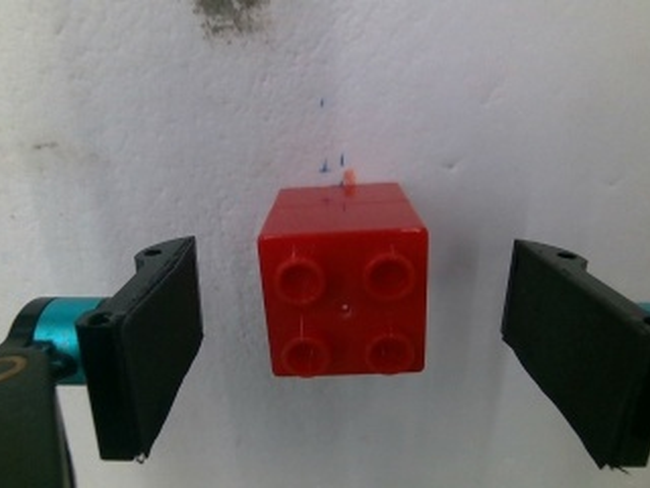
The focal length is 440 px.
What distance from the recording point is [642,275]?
4.79 inches

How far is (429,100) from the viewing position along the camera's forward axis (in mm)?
107

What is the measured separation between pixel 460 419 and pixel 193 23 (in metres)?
0.135

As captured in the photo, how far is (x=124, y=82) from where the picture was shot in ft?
0.350

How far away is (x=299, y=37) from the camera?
102mm

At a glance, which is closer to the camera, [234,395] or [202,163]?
[202,163]

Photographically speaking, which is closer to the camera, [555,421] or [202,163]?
[202,163]

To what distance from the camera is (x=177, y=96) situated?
0.108m

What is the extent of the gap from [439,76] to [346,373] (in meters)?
0.071

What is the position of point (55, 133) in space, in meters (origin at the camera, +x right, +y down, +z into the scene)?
(-0.070, -0.029, 0.111)

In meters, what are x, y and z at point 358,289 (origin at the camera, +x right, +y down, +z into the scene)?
(0.006, 0.009, 0.083)

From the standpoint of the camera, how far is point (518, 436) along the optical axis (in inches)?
5.56

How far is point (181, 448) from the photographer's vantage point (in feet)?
0.480

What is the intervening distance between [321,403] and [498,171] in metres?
0.086

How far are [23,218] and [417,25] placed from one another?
11.5cm

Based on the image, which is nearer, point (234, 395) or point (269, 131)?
point (269, 131)

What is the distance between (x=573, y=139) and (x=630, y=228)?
30 millimetres

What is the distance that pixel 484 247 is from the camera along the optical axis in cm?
11.9

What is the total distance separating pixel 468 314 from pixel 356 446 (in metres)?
0.058

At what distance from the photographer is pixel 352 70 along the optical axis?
4.11 inches

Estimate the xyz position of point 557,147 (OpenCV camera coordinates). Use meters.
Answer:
(0.057, -0.024, 0.110)
